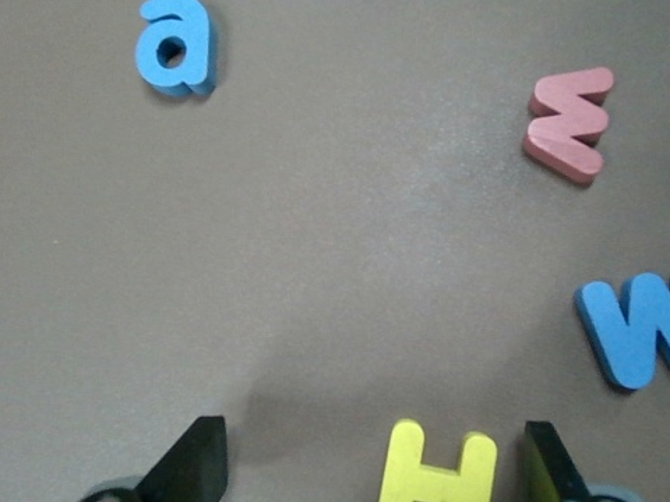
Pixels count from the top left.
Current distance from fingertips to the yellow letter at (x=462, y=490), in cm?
3.2 centimeters
